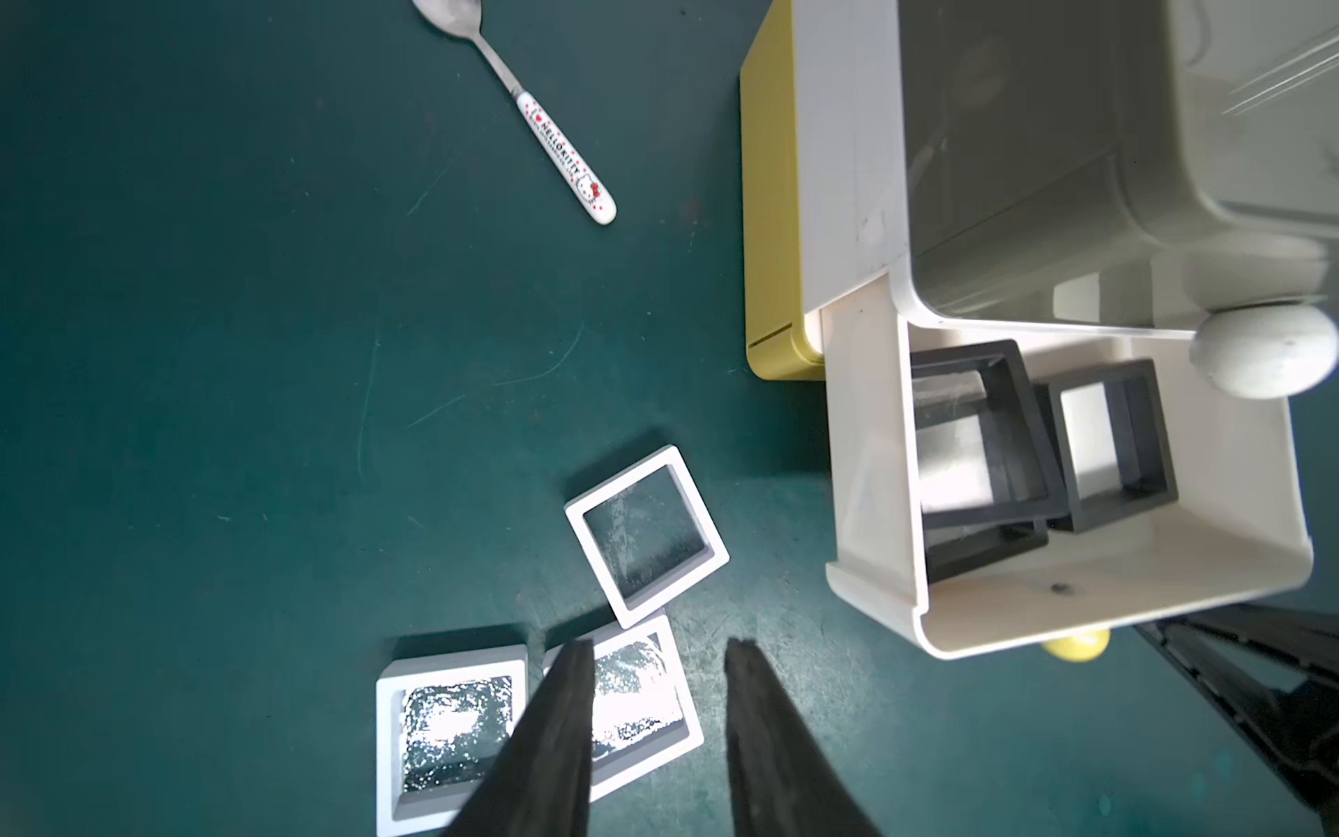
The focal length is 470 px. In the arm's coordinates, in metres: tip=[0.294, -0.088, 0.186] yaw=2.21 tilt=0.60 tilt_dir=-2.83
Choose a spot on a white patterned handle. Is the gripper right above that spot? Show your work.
White patterned handle: at (588, 190)
Going straight down, the gripper lands at: (598, 534)
Gap right in the picture: about -0.009 m
Gap up in the picture: about 0.181 m
Picture right, in the arm's axes = (cos(yaw), sin(yaw)) = (cos(2.21), sin(2.21)) = (-0.597, 0.803)
Picture up, in the arm's axes = (-sin(yaw), cos(yaw)) = (-0.803, -0.597)
Move = gap right * picture right + gap up * picture up = -0.009 * (-0.597, 0.803) + 0.181 * (-0.803, -0.597) = (-0.140, -0.115) m
Goal = tip + move = (0.294, -0.088) + (-0.140, -0.115) = (0.154, -0.203) m
Length of the move = sqrt((-0.140)^2 + (-0.115)^2) = 0.181 m
Lined up (within 0.02 m)? 0.181 >= 0.02, so no
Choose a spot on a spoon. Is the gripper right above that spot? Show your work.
Spoon: at (457, 27)
Going straight down, the gripper lands at: (598, 534)
Gap right in the picture: about -0.083 m
Gap up in the picture: about 0.264 m
Picture right, in the arm's axes = (cos(yaw), sin(yaw)) = (cos(2.21), sin(2.21)) = (-0.597, 0.803)
Picture up, in the arm's axes = (-sin(yaw), cos(yaw)) = (-0.803, -0.597)
Move = gap right * picture right + gap up * picture up = -0.083 * (-0.597, 0.803) + 0.264 * (-0.803, -0.597) = (-0.162, -0.224) m
Goal = tip + move = (0.294, -0.088) + (-0.162, -0.224) = (0.132, -0.312) m
Length of the move = sqrt((-0.162)^2 + (-0.224)^2) = 0.276 m
Lined up (within 0.02 m)? 0.276 >= 0.02, so no
